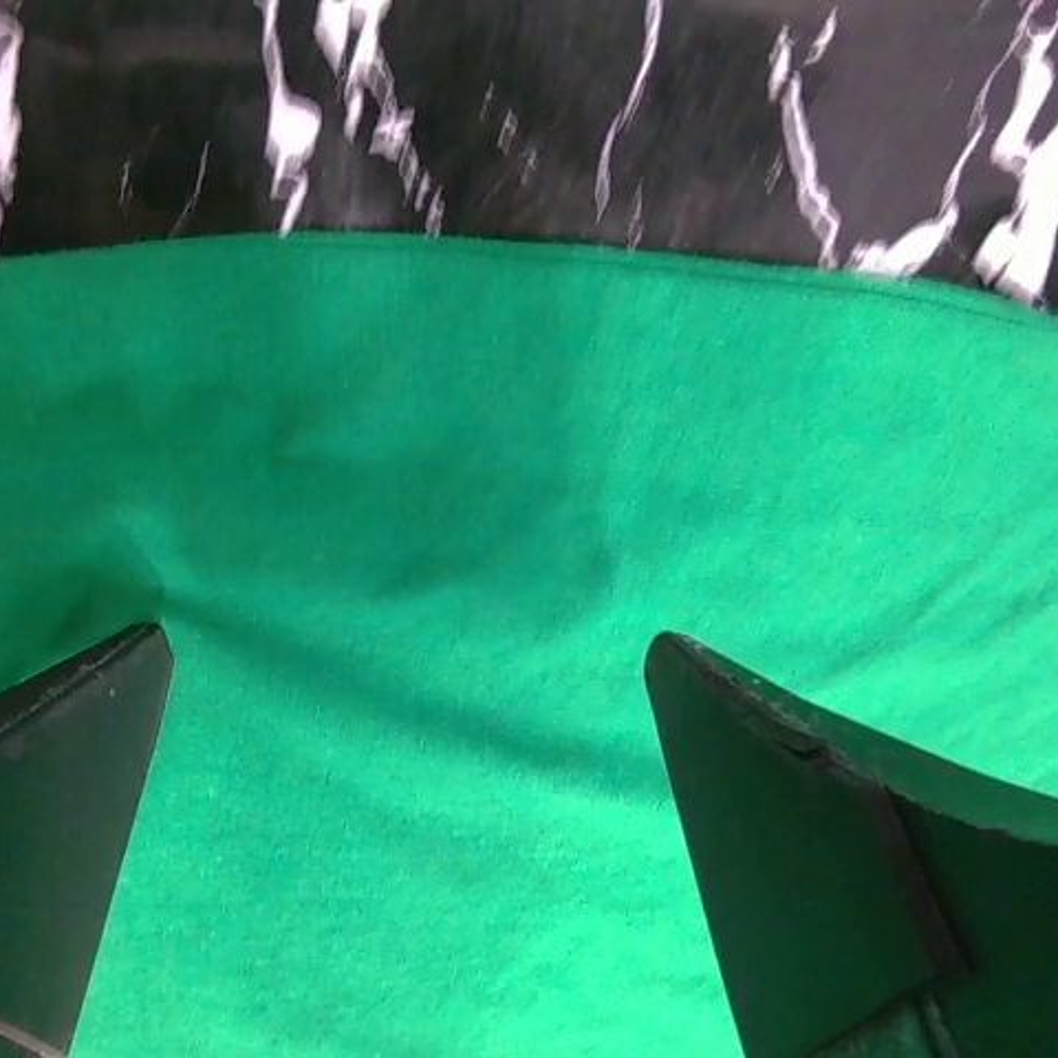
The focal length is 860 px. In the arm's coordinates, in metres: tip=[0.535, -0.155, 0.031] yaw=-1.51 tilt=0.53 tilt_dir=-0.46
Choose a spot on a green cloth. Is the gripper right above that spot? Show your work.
Green cloth: at (413, 486)
Where the gripper would land: (386, 614)
Error right in the image ≈ 0.005 m
Error up in the image ≈ 0.025 m
Image right, in the arm's axes = (cos(yaw), sin(yaw)) = (cos(-1.51), sin(-1.51)) = (0.061, -0.998)
Image up, in the arm's axes = (-sin(yaw), cos(yaw)) = (0.998, 0.061)
Move = error right * image right + error up * image up = 0.005 * (0.061, -0.998) + 0.025 * (0.998, 0.061) = (0.025, -0.003) m
Target = tip + move = (0.535, -0.155) + (0.025, -0.003) = (0.560, -0.158) m
Distance to move = sqrt(0.025^2 + (-0.003)^2) = 0.025 m
Lined up (within 0.02 m)? 0.025 >= 0.02, so no
